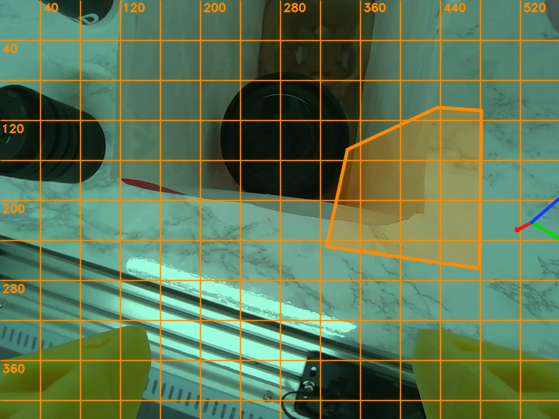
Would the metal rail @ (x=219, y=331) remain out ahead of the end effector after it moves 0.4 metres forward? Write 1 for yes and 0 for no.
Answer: 0
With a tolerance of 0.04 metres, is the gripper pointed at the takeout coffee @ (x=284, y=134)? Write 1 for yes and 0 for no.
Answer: 1
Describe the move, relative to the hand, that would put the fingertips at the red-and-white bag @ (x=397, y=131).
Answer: 0.056 metres right, 0.038 metres up, 0.100 metres forward
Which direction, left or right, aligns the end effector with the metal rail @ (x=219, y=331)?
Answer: left
